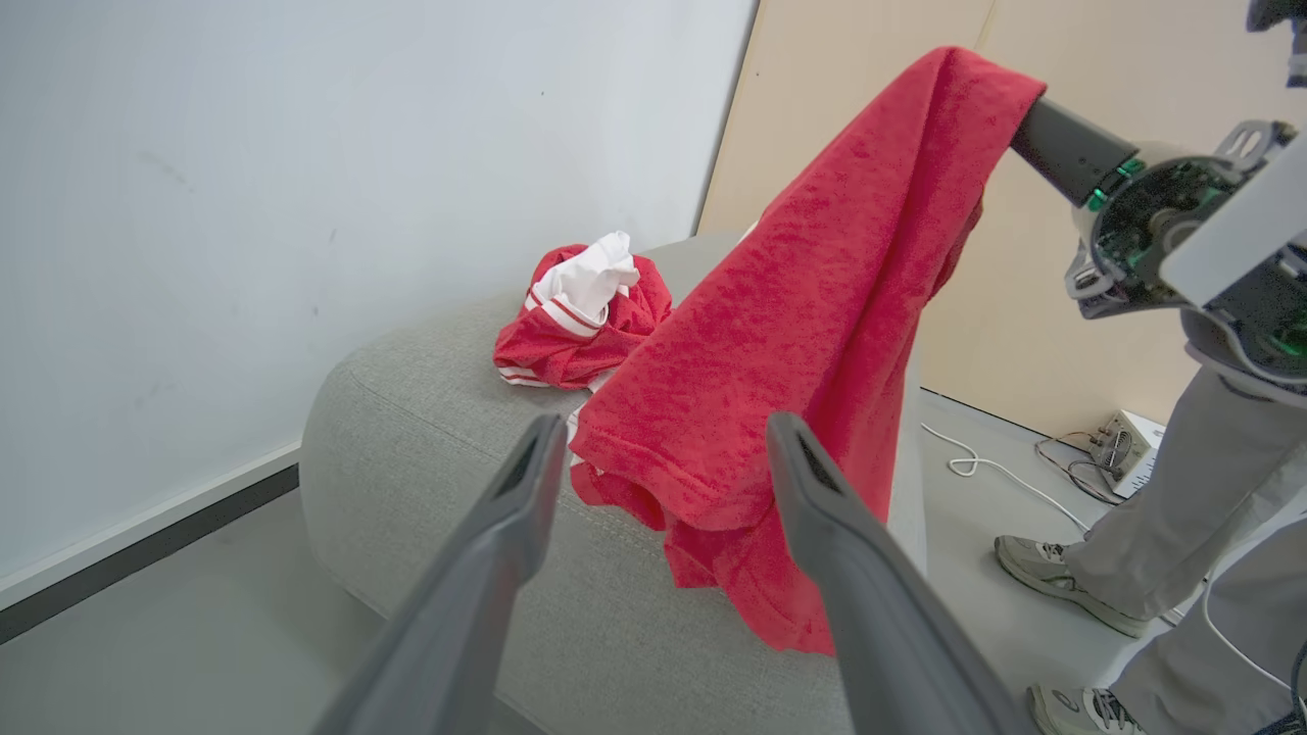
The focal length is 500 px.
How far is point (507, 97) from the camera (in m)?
0.750
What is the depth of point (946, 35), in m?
1.169
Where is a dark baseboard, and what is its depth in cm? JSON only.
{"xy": [160, 544], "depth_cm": 55.2}
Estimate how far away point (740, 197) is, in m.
1.549
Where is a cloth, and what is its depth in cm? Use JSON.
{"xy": [596, 307], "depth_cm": 41.9}
